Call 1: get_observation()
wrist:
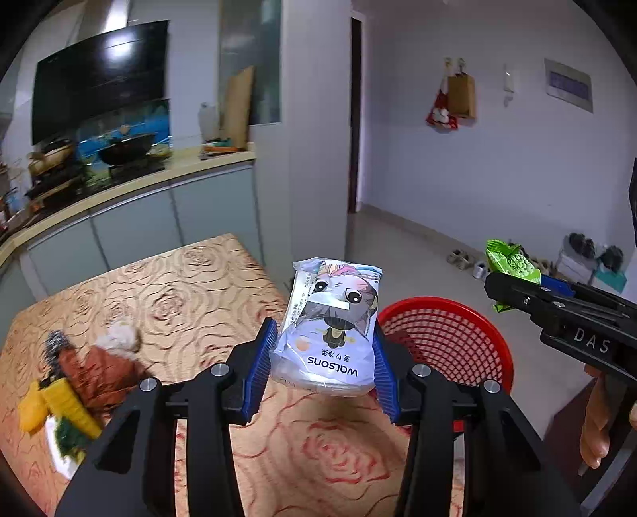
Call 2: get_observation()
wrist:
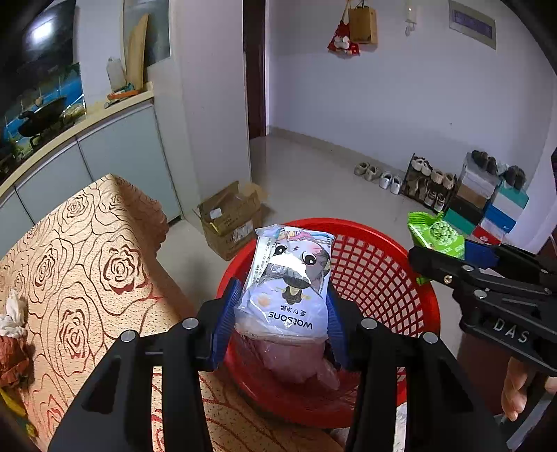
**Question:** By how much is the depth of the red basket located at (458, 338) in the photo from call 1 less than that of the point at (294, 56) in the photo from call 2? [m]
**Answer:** 1.143 m

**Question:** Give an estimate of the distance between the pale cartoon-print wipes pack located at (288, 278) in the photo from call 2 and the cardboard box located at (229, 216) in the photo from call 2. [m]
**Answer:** around 0.824 m

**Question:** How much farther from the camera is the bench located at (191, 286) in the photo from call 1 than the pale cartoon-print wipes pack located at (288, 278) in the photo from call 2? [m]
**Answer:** 0.244 m

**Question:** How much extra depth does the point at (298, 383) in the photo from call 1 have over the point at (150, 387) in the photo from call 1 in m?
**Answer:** around 0.037 m

